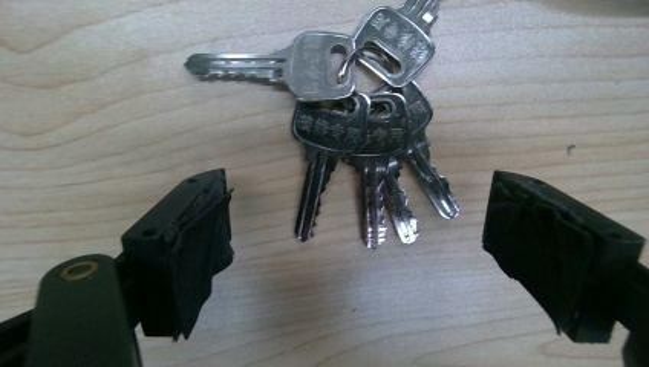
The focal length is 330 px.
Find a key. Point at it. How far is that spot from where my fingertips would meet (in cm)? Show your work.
Where the fingertips would meet: pixel (352, 205), depth ≈ 11.4 cm
Key: pixel (299, 66), depth ≈ 10.2 cm
Ahead = object depth - fingertip depth = 10.2 - 11.4 = -1.2 cm
Right of the fingertips ≈ -1.7 cm
Down from the fingertips ≈ -4.4 cm
Straight-line distance = √(ahead² + right² + down²) = √((-1.2)² + (-1.7)² + (-4.4)²) = 4.9 cm
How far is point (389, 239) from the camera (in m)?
0.116
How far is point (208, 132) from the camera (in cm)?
10.6
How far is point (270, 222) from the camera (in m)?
0.112
